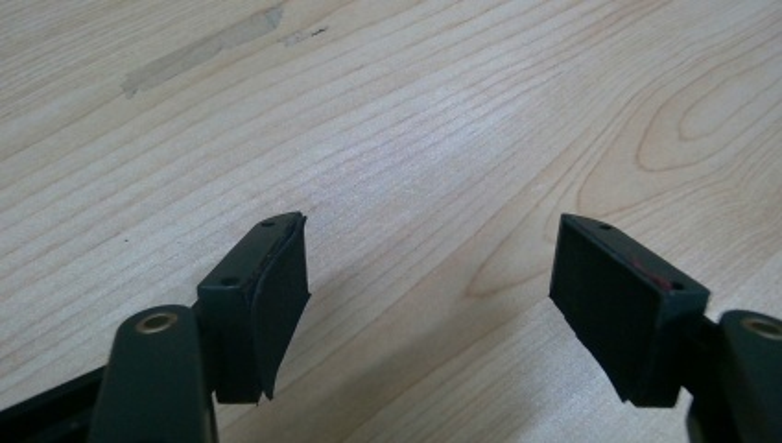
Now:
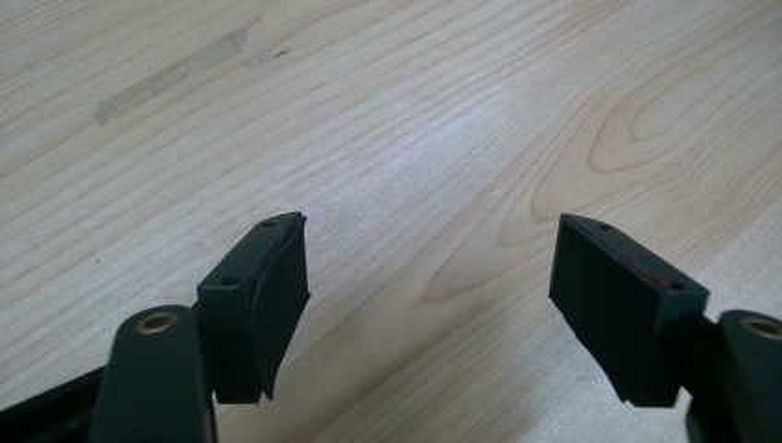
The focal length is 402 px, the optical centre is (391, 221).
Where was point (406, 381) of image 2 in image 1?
[448, 377]
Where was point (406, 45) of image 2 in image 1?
[449, 29]
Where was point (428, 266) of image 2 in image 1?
[471, 260]
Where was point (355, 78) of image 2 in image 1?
[395, 61]
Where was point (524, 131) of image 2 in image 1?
[570, 125]
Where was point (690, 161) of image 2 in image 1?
[740, 163]
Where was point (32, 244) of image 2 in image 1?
[57, 219]
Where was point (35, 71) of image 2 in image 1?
[61, 37]
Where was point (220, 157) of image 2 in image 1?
[255, 137]
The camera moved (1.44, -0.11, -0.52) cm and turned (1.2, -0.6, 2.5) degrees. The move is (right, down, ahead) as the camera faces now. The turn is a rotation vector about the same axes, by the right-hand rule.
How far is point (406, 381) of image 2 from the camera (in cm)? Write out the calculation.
In image 1: (448, 377)
Lens distortion: small
Without the rotation = (448, 377) rotated by (-1.2, 0.6, -2.5) degrees = (460, 384)
Parallax in x = 460 - 406 = 54 px
Pixels from centre = 460 - 391 = 69 px
Depth = (focal length * move right - pixels from centre * move ahead) / parallax = (402 * 1.44 - 69 * (-0.52)) / 54 = (578.88 - (-35.88)) / 54 = 614.76 / 54 = 11.4 cm
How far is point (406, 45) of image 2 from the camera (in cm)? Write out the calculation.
In image 1: (449, 29)
Lens distortion: small
Without the rotation = (449, 29) rotated by (-1.2, 0.6, -2.5) degrees = (445, 37)
Parallax in x = 445 - 406 = 39 px
Pixels from centre = 445 - 391 = 54 px
Depth = (focal length * move right - pixels from centre * move ahead) / parallax = (402 * 1.44 - 54 * (-0.52)) / 39 = (578.88 - (-28.08)) / 39 = 606.96 / 39 = 15.6 cm
